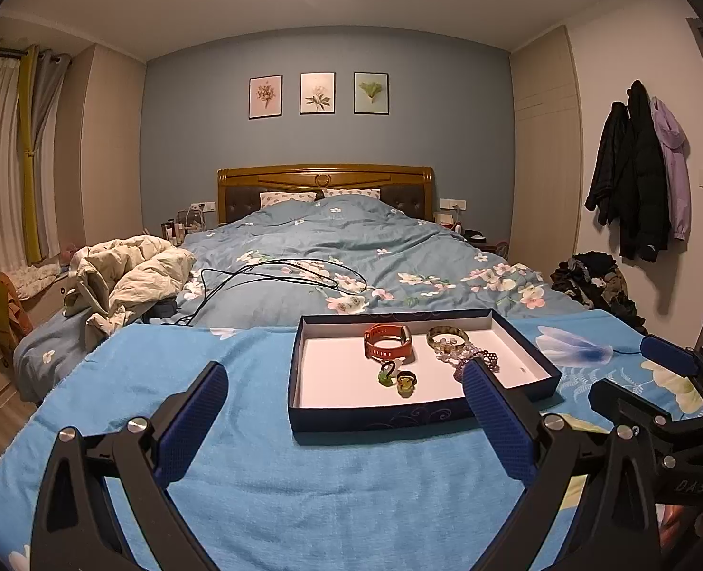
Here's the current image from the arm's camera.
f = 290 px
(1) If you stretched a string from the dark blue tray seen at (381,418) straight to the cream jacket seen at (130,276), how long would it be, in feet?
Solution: Looks like 2.6 feet.
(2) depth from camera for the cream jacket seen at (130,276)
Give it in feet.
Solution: Its depth is about 2.1 feet.
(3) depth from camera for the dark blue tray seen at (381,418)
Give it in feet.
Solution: I'd estimate 0.8 feet.
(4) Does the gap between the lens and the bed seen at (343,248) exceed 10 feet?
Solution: no
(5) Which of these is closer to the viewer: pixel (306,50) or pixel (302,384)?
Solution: Closer: pixel (302,384)
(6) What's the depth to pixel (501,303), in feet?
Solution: Maybe 2.6 feet.
